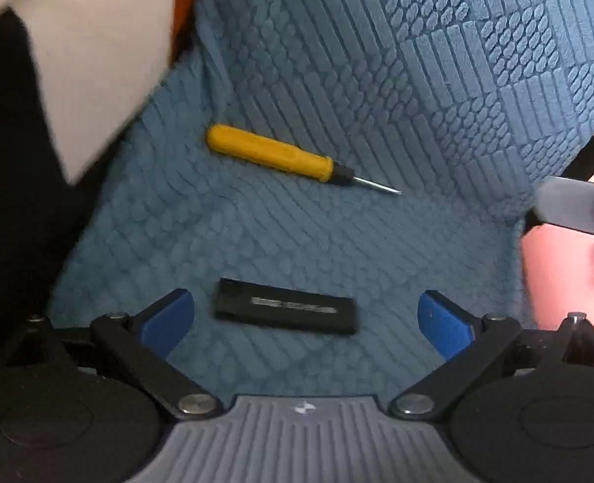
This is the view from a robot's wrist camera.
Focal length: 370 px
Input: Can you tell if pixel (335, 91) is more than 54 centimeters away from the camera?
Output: No.
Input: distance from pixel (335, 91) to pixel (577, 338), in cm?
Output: 22.5
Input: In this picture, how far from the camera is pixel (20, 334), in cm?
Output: 7.8
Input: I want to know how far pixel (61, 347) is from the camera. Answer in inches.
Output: 3.0
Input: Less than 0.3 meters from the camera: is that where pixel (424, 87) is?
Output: Yes.
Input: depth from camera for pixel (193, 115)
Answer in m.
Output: 0.227
